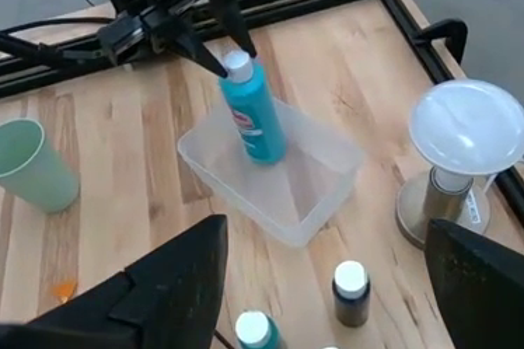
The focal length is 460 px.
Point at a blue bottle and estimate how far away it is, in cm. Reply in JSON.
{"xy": [244, 86], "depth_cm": 45.6}
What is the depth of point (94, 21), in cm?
80.3
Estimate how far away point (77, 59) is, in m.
0.707
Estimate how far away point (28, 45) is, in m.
0.677
